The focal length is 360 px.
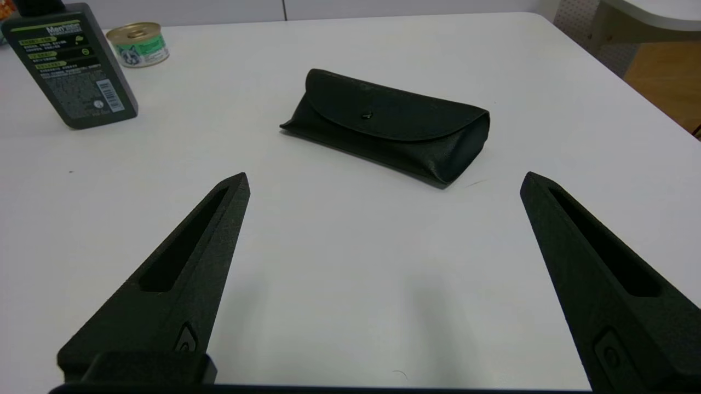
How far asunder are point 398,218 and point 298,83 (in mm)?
239

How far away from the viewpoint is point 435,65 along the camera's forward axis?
437 millimetres

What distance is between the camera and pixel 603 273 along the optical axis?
76mm

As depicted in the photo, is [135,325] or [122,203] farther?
[122,203]

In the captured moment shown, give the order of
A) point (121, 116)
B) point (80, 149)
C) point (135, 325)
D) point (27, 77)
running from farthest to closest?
point (27, 77) > point (121, 116) > point (80, 149) > point (135, 325)

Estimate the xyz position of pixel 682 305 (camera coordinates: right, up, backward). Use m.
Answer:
(0.065, -0.021, -0.069)

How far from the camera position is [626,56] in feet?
1.960

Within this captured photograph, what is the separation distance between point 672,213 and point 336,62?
37.2 centimetres

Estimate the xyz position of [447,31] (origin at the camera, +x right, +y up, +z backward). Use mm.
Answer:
(138, 248, -522)

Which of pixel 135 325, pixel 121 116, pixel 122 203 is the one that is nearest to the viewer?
pixel 135 325

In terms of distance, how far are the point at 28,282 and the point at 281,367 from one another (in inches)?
7.05

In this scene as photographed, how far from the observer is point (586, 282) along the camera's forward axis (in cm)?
8.2

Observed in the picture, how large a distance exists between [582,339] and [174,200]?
0.274m

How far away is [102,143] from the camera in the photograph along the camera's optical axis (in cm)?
33.7

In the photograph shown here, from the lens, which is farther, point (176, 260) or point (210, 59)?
point (210, 59)

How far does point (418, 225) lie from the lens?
0.811 feet

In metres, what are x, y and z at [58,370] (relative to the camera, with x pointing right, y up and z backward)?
(-0.152, -0.089, -0.182)

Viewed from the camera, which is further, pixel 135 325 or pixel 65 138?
pixel 65 138

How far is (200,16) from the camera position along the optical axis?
1.890 feet

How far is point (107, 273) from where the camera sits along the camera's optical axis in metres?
0.227

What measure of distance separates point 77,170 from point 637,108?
0.529m

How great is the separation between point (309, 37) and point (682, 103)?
2.022 m

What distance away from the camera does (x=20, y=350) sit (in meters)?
0.192
